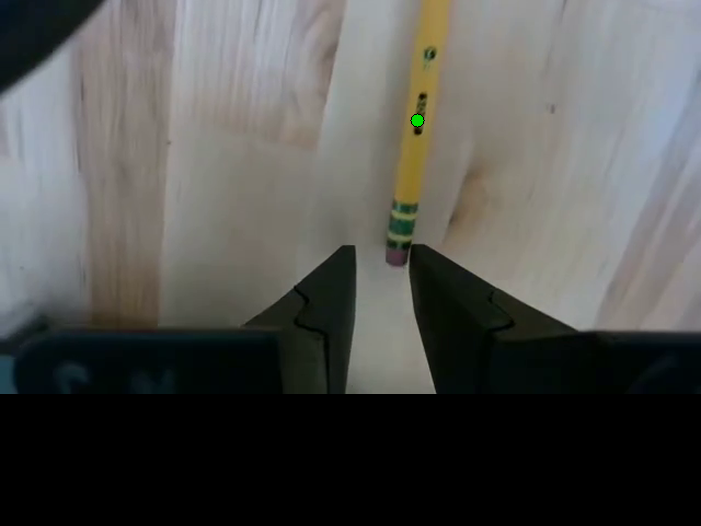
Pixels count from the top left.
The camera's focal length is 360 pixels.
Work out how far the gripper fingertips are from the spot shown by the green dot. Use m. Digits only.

0.043

